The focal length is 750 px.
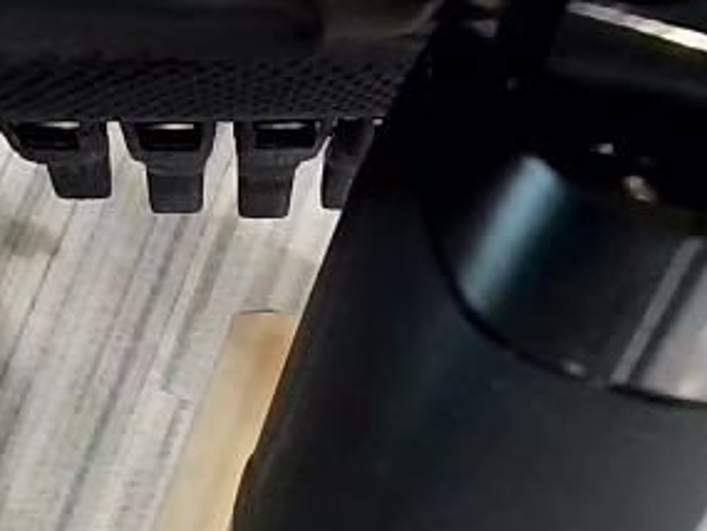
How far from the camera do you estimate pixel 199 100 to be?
3.85 inches

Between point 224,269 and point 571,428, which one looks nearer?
point 571,428

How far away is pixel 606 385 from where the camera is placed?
0.07 m

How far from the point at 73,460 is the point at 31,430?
43 mm

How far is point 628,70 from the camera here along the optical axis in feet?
0.21

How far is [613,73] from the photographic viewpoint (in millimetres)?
64

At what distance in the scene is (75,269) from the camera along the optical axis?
574 millimetres

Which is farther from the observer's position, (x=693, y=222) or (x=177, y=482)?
(x=177, y=482)

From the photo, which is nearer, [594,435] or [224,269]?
[594,435]

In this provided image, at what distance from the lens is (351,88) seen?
9.4 centimetres

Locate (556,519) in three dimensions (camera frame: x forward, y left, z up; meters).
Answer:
(0.076, -0.019, -0.024)

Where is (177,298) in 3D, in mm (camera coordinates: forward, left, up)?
(631, 149, -30)

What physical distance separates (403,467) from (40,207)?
543 millimetres

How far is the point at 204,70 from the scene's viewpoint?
9.0cm

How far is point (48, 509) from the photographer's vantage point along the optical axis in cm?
55.8

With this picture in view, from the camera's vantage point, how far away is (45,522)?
556 millimetres

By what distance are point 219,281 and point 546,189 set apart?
0.61 meters

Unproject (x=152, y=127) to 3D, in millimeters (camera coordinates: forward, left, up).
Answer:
(163, 44, 30)

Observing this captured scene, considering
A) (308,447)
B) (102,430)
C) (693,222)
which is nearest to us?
(693,222)

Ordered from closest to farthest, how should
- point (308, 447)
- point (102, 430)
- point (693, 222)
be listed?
point (693, 222)
point (308, 447)
point (102, 430)

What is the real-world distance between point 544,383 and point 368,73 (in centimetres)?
4.2

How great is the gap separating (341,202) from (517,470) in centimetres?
10.9
